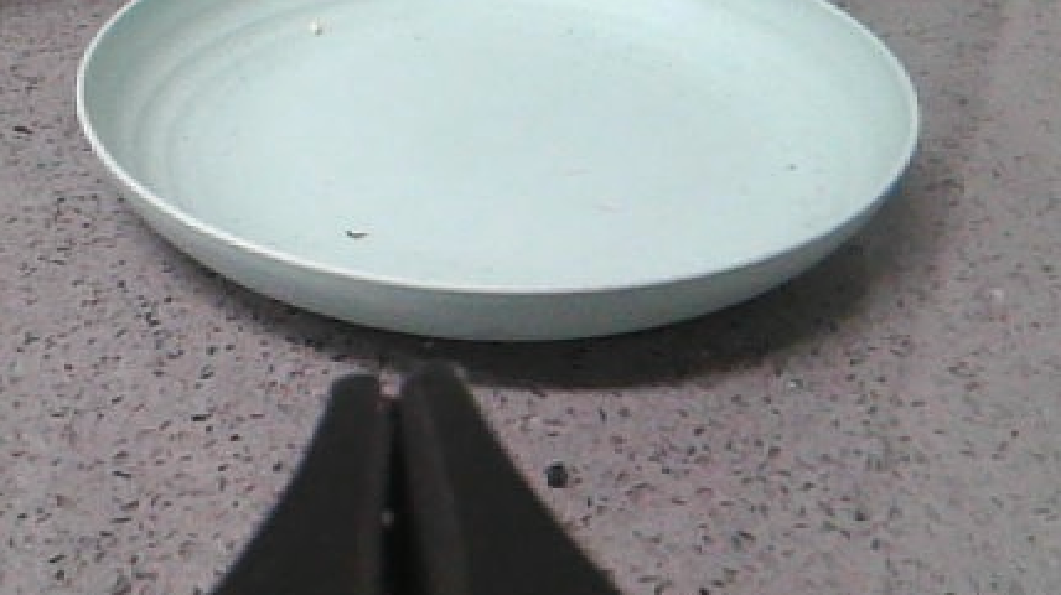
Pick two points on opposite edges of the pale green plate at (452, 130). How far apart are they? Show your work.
True span ≈ 18.4 cm
Edges: (85, 130), (915, 130)
Span in pixels = 915 − 85 = 830 px
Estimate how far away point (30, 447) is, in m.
0.219
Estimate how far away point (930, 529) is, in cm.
20.3
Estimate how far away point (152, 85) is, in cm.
32.0
